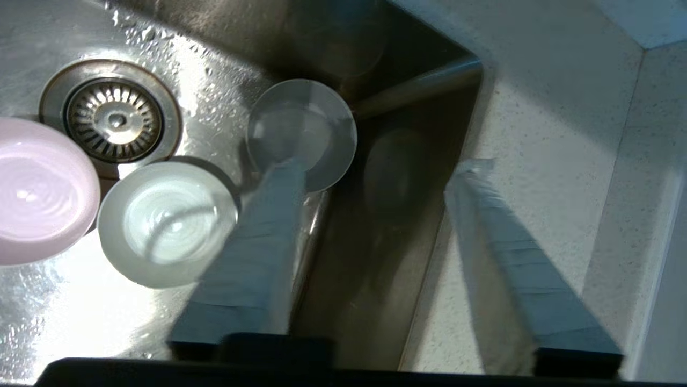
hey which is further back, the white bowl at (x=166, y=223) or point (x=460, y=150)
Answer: the white bowl at (x=166, y=223)
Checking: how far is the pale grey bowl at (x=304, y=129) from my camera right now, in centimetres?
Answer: 41.4 centimetres
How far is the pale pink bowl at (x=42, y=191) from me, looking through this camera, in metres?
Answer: 0.321 metres
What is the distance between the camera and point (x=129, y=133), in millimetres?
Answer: 348 millimetres
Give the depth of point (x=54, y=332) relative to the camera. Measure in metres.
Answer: 0.330 metres
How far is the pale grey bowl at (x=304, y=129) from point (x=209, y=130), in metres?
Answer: 0.106 metres
